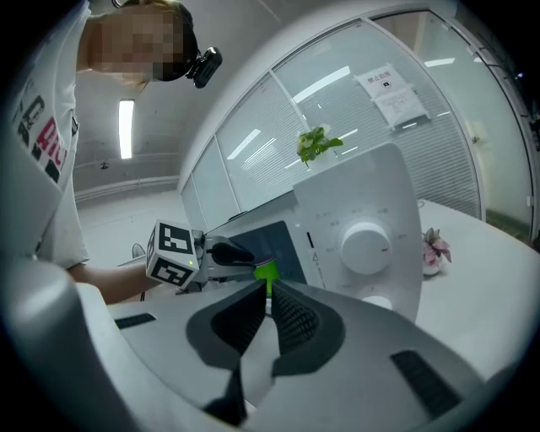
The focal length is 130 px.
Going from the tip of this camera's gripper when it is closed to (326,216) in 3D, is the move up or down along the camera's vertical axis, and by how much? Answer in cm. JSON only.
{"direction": "up", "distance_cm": 5.2}

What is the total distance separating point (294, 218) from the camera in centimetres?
16.4

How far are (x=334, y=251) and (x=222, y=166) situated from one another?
5.898 feet

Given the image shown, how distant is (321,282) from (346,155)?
919 millimetres

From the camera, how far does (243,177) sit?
4.585 ft

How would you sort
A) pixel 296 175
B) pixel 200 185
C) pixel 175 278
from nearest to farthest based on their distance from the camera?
pixel 175 278
pixel 296 175
pixel 200 185

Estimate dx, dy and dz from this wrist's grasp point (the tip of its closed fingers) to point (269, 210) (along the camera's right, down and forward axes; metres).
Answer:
(0.003, -0.060, 0.078)

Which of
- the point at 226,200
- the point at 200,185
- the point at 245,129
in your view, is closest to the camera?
the point at 245,129

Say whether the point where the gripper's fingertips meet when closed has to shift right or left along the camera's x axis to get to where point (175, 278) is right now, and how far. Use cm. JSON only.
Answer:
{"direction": "left", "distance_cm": 13.9}

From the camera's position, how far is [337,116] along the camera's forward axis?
2.372 ft

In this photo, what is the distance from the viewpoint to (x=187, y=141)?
2101 millimetres

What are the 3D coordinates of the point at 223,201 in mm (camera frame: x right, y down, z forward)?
(-698, -205, 1744)

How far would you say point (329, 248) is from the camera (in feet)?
0.362

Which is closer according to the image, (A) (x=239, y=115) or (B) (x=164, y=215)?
(A) (x=239, y=115)

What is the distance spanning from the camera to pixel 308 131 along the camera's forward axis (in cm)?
26.1

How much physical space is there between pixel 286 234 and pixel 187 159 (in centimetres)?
292.7

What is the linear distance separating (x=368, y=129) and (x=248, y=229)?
1.004m

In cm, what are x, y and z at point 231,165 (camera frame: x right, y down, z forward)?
(-50.1, -61.8, 147.7)

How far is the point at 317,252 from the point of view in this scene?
4.70 inches

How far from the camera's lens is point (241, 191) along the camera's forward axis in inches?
57.70

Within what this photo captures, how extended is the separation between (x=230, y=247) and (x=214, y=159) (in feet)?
5.989

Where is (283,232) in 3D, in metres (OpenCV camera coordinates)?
(0.018, 0.027, 0.201)

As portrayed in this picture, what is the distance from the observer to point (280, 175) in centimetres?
111.5

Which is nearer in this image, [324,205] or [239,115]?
[324,205]

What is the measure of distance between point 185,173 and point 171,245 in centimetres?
304.7

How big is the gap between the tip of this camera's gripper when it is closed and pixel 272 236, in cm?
12.2

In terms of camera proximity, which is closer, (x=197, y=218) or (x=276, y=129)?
(x=276, y=129)
